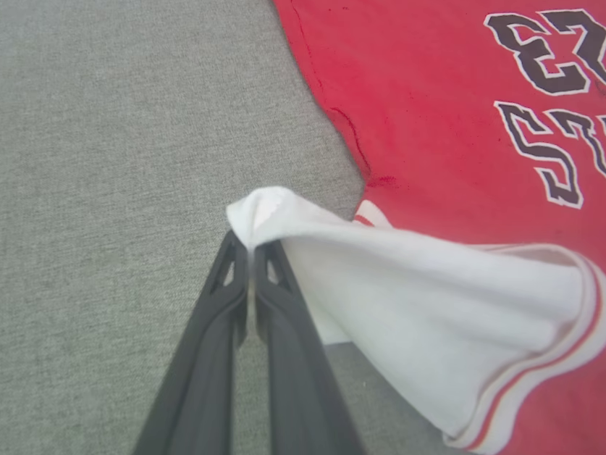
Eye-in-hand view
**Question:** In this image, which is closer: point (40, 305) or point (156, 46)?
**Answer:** point (40, 305)

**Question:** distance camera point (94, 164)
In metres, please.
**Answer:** 0.175 meters

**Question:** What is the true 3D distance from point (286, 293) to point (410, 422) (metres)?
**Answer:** 0.104 meters

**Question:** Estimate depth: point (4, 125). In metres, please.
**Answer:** 0.183 meters

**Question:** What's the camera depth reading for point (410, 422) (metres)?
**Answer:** 0.147 meters

